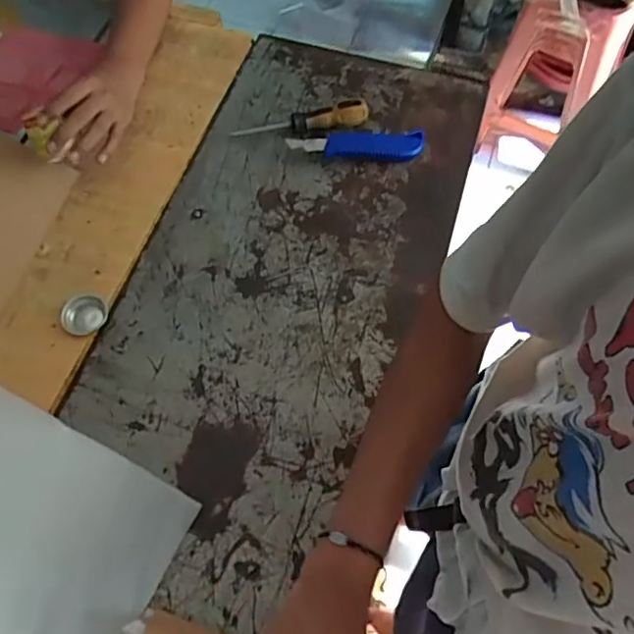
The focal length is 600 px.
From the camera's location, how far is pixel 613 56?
1458 millimetres

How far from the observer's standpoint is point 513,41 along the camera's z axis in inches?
59.83

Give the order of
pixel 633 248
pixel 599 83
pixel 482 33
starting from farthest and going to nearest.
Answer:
pixel 482 33, pixel 599 83, pixel 633 248

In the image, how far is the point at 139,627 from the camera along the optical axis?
1.587ft

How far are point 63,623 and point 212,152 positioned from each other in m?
0.541

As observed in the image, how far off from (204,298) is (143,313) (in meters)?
0.069

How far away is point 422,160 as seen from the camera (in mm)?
766

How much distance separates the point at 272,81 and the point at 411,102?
0.637 ft

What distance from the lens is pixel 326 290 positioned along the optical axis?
2.239 feet

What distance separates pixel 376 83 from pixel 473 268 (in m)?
0.514

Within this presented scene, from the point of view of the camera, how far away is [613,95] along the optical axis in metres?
0.311

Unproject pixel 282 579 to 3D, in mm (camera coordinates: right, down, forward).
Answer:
(-32, 239, 544)

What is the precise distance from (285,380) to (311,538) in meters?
0.161

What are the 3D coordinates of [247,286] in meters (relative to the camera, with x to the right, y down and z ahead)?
(-0.079, -0.035, 0.684)

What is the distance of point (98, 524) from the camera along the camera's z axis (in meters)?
0.540

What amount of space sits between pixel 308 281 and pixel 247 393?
0.150 meters

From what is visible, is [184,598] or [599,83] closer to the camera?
[184,598]

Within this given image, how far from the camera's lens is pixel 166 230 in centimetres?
70.8

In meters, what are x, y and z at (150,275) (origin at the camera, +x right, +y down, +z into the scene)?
(-0.192, -0.048, 0.690)

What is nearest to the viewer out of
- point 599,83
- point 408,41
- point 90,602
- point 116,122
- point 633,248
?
point 633,248

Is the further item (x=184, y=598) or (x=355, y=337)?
(x=355, y=337)

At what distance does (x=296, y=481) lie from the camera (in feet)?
1.912
